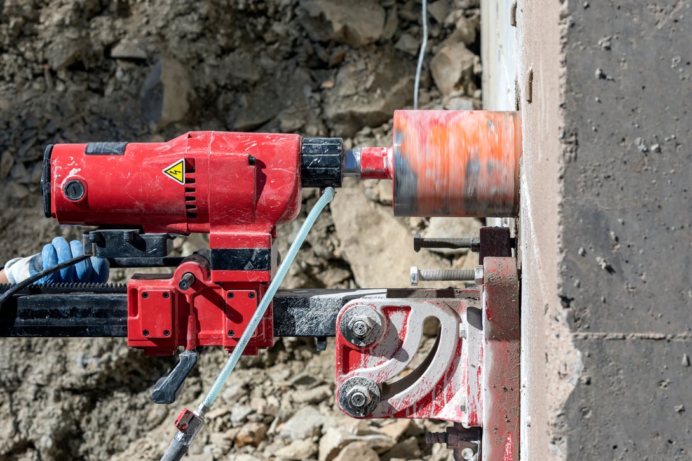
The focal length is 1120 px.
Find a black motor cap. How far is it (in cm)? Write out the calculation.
Pixel: (46, 181)
Edge pixels: (46, 217), (48, 145)
Size in pixels = √((48 − 46)² + (217 − 145)²) = 72 px
Physical size ≈ 9.9 cm
Distance from the camera = focal length × physical size / size in pixels = 1120 × 9.9 / 72 = 154.0 cm
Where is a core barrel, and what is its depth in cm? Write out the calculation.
Pixel: (455, 163)
Edge pixels: (393, 164), (518, 162)
Size in pixels = √((518 − 393)² + (164 − 162)²) = 125 px
Physical size ≈ 16.4 cm
Distance from the camera = focal length × physical size / size in pixels = 1120 × 16.4 / 125 = 146.9 cm
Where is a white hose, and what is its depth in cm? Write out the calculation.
Pixel: (265, 299)
Edge pixels: (201, 413), (330, 187)
Size in pixels = √((330 − 201)² + (413 − 187)²) = 260 px
Physical size ≈ 34.6 cm
Distance from the camera = focal length × physical size / size in pixels = 1120 × 34.6 / 260 = 149.0 cm
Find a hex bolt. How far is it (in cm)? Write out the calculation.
Pixel: (440, 275)
Edge pixels: (411, 275), (474, 273)
Size in pixels = √((474 − 411)² + (275 − 273)²) = 63 px
Physical size ≈ 8.9 cm
Distance from the camera = focal length × physical size / size in pixels = 1120 × 8.9 / 63 = 158.2 cm
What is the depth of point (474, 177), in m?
1.466
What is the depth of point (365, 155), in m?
1.509
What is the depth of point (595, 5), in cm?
116.4
